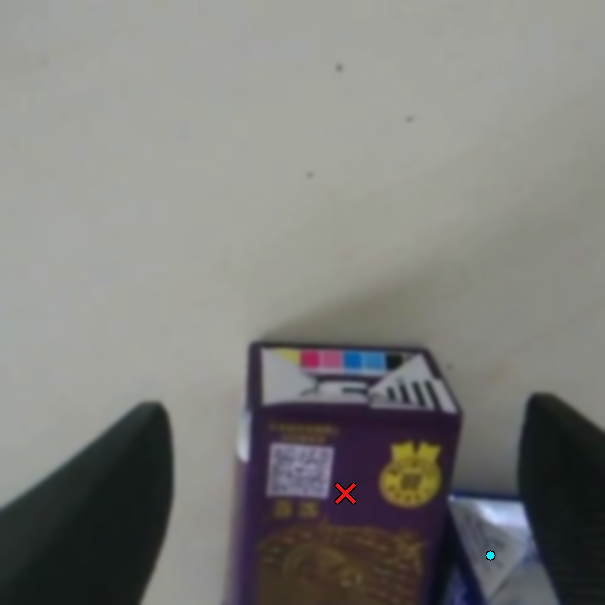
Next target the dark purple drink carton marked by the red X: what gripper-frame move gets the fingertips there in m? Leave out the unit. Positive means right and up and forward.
(+0.000, -0.023, +0.013)
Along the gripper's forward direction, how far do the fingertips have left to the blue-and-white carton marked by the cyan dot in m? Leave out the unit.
0.022
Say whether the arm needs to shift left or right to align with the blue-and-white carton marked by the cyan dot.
right
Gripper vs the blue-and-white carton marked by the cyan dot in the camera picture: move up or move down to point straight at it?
down
